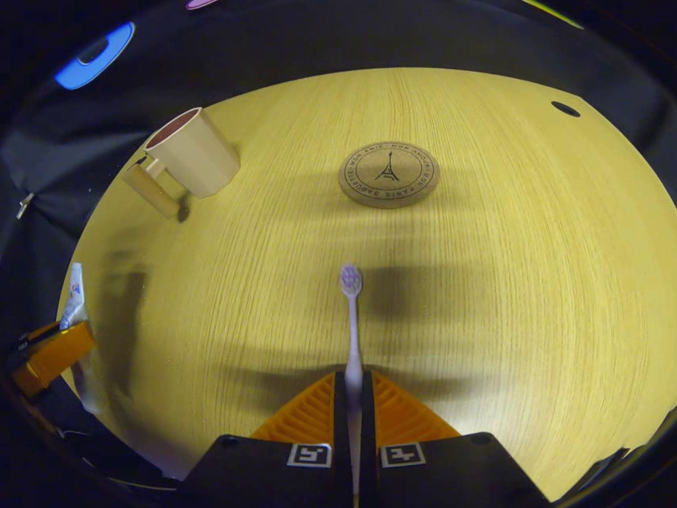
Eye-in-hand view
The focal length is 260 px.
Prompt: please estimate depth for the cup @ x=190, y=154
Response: The depth is 21.6 centimetres.

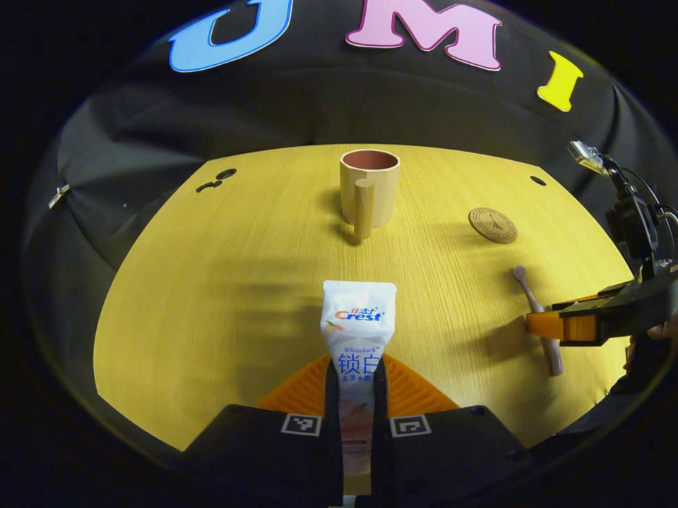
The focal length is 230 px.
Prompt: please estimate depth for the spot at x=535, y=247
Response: The depth is 27.3 centimetres.

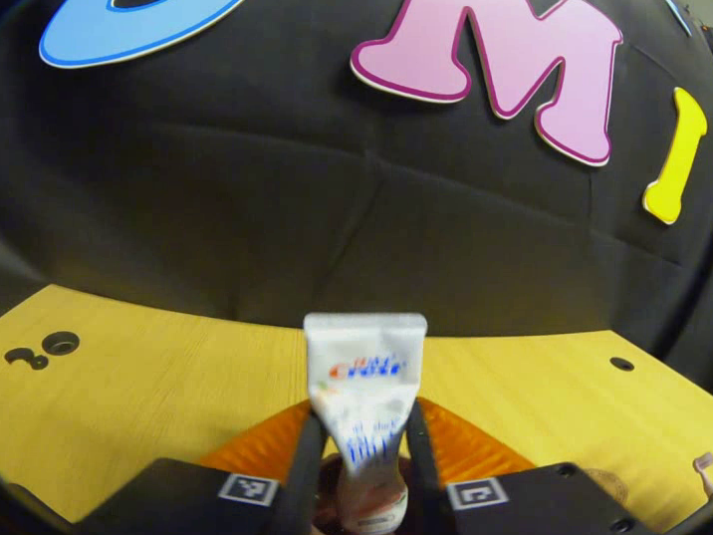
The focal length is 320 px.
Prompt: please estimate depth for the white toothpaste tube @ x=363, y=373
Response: The depth is 12.0 centimetres.

